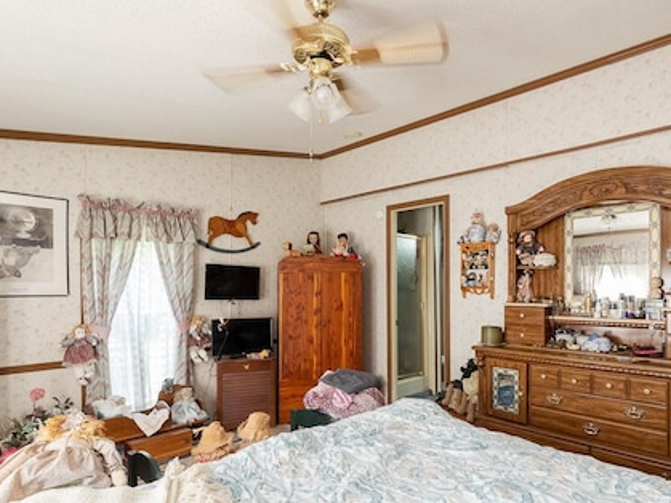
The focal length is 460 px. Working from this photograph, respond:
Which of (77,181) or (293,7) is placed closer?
(293,7)

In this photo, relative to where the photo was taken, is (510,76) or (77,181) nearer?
(510,76)

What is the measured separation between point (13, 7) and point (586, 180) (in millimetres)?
3281

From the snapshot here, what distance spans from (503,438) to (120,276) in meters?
3.62

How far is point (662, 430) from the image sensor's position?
2403 mm

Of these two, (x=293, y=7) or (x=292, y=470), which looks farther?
(x=293, y=7)

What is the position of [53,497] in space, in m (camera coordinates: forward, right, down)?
(1.36, -0.84, 0.74)

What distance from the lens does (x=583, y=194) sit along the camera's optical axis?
3.00m

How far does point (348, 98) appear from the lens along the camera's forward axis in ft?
9.29

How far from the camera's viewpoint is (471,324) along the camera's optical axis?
3817mm

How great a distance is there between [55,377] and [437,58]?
3958 millimetres

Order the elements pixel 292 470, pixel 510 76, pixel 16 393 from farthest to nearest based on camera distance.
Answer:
pixel 16 393 → pixel 510 76 → pixel 292 470

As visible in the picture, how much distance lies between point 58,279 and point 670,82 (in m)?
4.73

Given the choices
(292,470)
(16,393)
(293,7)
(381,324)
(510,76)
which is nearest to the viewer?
(292,470)

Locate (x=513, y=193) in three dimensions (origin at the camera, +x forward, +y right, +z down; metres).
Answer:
(3.58, 1.39, -0.45)

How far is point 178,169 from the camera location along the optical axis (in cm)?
463

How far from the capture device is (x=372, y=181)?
15.2ft

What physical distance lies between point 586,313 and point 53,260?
14.0 feet

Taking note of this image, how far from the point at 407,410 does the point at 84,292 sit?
3210mm

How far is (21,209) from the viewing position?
157 inches

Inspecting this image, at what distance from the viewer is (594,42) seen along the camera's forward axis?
8.76 feet

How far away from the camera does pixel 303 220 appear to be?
522 centimetres

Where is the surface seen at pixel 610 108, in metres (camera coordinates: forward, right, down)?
(2.90, 1.74, -0.89)
